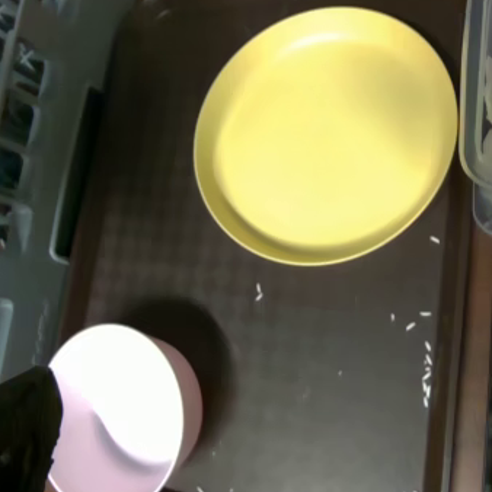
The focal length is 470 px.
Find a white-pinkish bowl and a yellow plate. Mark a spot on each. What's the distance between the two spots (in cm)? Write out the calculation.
White-pinkish bowl: at (124, 376), depth ~ 35.0 cm
Yellow plate: at (325, 137), depth ~ 33.9 cm
Difference across the image ~ 22.9 cm
Depth difference = 35.0 - 33.9 = 1.1 cm
Distance = sqrt(difference across the image**2 + depth difference**2) = sqrt(22.9**2 + 1.1**2) = 22.9 cm
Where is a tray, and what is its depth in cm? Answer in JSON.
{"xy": [322, 431], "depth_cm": 30.1}
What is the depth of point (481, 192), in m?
0.27
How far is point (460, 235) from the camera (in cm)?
29.5
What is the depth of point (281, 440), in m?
0.31
